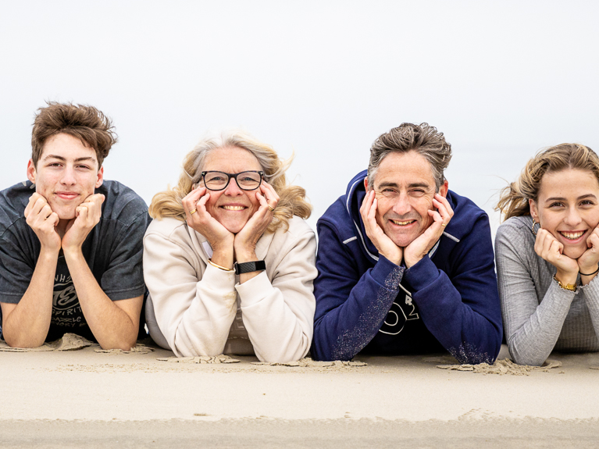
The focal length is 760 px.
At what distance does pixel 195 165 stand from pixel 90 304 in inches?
42.2

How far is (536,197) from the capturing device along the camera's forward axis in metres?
4.57

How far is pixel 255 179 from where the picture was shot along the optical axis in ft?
14.8

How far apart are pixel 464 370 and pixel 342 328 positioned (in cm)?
70

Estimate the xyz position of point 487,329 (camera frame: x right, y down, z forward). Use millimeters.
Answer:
(1028, 578, 4373)

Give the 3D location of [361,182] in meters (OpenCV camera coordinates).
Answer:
(0.37, -0.25, 4.62)

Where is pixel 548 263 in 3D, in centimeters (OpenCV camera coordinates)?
(143, 22, 460)

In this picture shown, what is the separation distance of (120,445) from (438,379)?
77.2 inches

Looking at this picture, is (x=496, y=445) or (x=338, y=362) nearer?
(x=496, y=445)

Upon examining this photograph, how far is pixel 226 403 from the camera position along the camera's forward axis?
124 inches

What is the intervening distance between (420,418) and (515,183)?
7.12ft

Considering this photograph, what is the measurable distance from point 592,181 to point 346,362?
1691 millimetres

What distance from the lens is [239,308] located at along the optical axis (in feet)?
14.8

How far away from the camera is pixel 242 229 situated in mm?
4399

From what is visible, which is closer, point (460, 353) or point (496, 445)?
point (496, 445)

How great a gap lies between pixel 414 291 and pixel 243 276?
93 cm

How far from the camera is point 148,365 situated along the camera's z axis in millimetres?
4131

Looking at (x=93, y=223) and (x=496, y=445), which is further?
(x=93, y=223)

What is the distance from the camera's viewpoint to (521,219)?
15.6 feet

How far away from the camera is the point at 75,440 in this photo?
252 centimetres

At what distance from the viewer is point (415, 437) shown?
2718 mm
